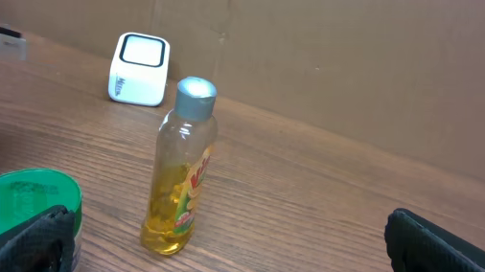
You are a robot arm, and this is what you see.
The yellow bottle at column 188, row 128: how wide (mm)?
41 millimeters
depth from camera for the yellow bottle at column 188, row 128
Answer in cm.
24.0 centimeters
